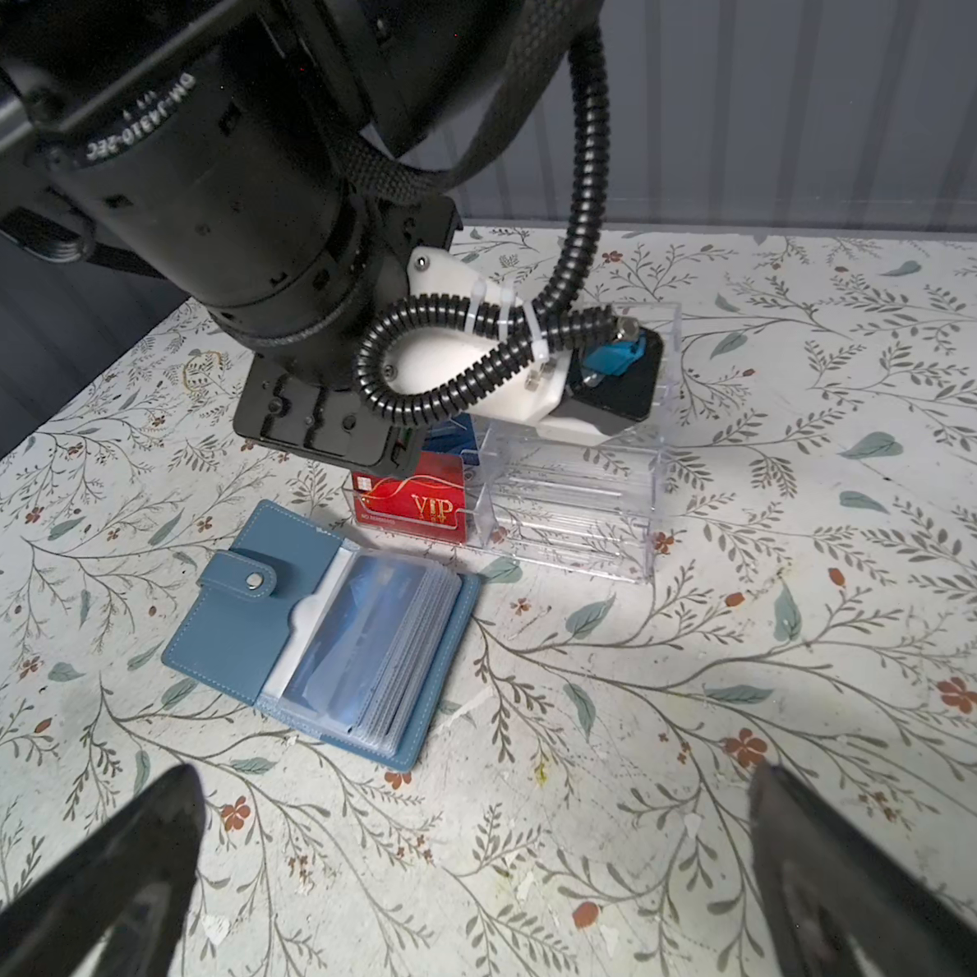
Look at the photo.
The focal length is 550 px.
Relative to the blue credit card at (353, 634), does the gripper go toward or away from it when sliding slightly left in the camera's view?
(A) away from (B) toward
B

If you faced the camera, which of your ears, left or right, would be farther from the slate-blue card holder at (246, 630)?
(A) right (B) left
B

